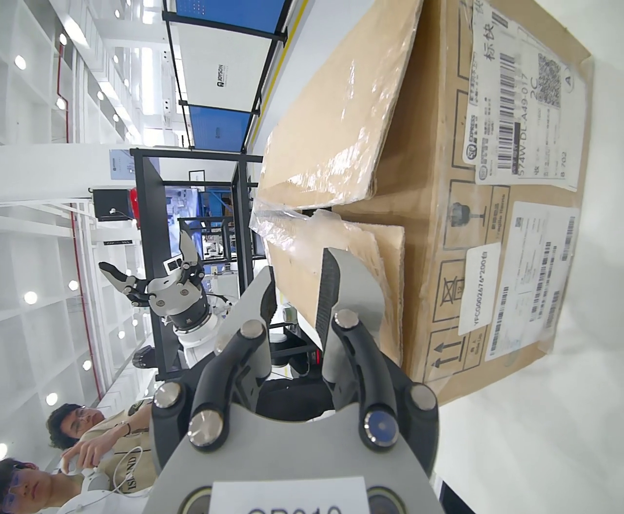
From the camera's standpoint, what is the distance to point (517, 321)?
152 millimetres

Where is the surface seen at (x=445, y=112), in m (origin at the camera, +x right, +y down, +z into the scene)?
(0.060, -0.062, 0.096)

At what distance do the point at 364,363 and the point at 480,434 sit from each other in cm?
31.1

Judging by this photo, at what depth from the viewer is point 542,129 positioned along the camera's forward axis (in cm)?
12.1

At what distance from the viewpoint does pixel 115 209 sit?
304.8cm

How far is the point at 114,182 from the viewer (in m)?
3.09

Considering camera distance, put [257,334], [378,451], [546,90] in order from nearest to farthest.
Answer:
[378,451]
[257,334]
[546,90]

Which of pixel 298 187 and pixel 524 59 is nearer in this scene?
pixel 524 59

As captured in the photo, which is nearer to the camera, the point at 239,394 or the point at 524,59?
the point at 239,394

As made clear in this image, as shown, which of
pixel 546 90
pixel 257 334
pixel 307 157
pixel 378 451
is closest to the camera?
pixel 378 451

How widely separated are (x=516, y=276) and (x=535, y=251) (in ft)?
0.07

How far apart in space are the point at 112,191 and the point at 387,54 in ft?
12.96

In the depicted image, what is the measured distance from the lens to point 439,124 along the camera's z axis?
0.320ft

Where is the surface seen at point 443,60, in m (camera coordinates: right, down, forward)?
(0.058, -0.082, 0.091)

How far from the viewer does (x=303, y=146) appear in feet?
0.67

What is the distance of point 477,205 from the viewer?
0.374 ft

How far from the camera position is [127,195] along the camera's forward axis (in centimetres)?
307.7

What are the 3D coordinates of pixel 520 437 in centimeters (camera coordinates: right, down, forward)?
(21.3, 17.6, 21.4)

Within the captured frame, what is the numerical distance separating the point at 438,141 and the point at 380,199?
0.154 ft

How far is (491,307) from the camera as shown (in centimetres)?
13.7

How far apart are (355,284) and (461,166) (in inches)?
2.97

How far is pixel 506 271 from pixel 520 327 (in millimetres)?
53

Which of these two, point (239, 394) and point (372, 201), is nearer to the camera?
point (239, 394)
